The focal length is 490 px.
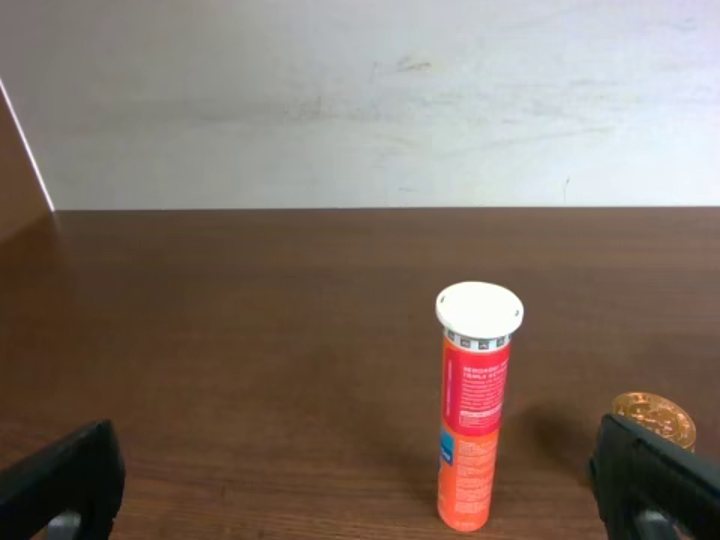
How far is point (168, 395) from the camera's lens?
36.0 centimetres

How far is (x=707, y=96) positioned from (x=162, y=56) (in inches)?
24.19

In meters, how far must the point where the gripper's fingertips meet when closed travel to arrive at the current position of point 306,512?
0.203

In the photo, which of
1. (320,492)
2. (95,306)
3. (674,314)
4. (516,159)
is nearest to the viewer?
(320,492)

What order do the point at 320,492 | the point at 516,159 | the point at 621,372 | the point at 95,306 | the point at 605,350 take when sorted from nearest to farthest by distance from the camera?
1. the point at 320,492
2. the point at 621,372
3. the point at 605,350
4. the point at 95,306
5. the point at 516,159

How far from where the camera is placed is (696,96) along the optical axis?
20.35 inches

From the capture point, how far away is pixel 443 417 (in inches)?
8.36

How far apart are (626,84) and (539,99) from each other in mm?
90

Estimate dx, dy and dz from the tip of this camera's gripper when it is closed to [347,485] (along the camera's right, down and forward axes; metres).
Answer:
(-0.007, 0.092, 0.188)

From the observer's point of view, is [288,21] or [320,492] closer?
[320,492]

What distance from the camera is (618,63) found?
513 millimetres

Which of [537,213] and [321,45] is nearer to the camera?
[321,45]

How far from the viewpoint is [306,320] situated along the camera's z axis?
0.431 metres

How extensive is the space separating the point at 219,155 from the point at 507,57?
366 mm

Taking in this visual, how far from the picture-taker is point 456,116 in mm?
564

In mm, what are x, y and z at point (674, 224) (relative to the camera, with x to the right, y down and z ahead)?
(353, -51, 541)

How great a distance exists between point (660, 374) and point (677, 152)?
12.87 inches

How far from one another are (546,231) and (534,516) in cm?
35.7

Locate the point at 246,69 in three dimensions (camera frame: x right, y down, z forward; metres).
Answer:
(-0.133, -0.235, 0.571)

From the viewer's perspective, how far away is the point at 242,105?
1.946ft

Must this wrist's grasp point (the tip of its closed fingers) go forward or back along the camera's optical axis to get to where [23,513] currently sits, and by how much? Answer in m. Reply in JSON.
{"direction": "back", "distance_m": 0.027}

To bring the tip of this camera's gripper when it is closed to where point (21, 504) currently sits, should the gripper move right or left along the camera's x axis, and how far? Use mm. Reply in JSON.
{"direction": "left", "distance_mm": 47}

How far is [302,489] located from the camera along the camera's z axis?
282mm

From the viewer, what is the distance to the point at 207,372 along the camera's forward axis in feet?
1.244

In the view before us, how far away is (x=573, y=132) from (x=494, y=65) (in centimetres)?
12.0

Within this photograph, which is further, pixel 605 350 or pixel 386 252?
pixel 386 252

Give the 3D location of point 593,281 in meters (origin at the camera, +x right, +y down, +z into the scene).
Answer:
(0.219, 0.011, 0.454)
